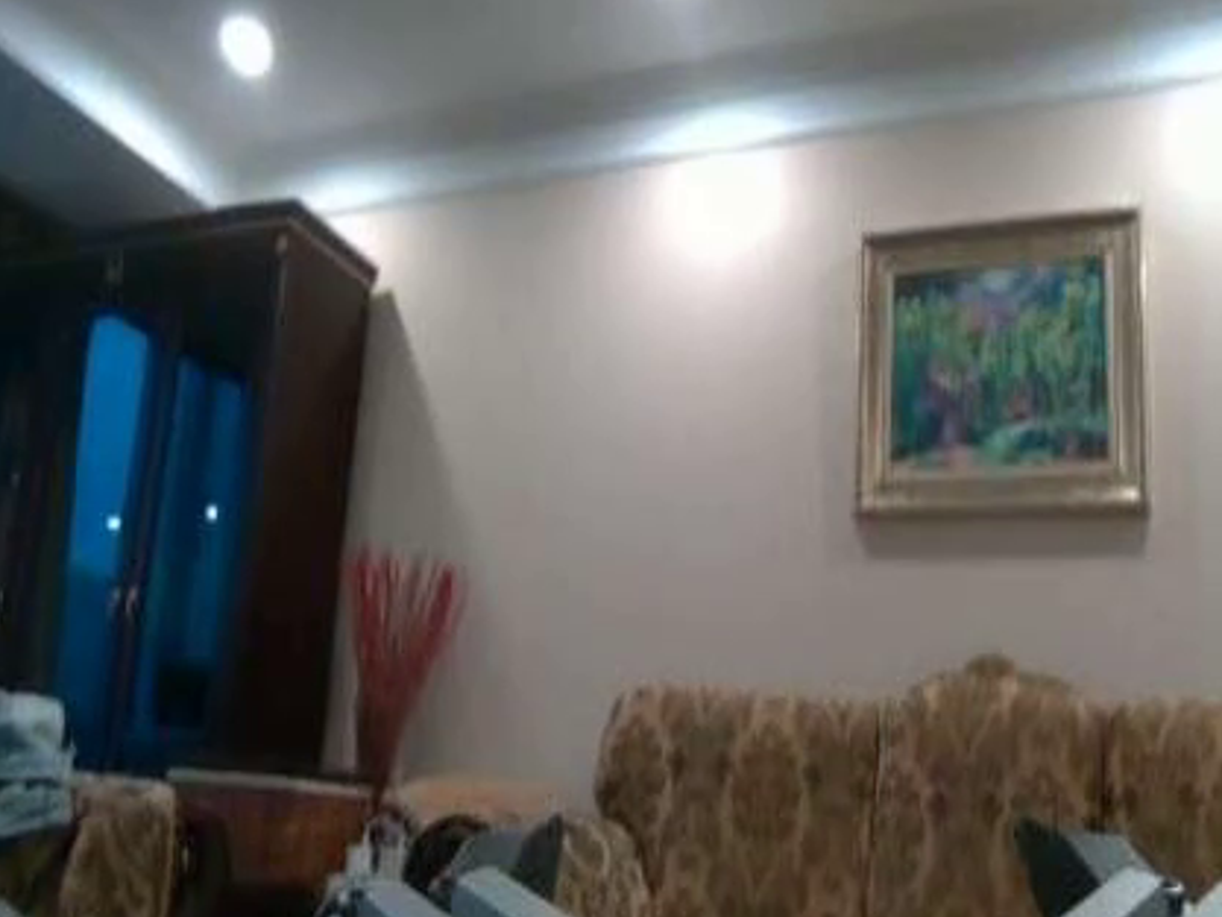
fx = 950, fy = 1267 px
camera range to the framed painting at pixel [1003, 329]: 264.6 centimeters
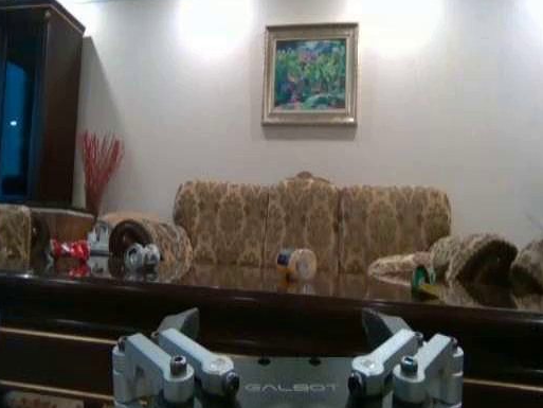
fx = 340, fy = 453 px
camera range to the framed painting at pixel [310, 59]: 282.2 centimeters
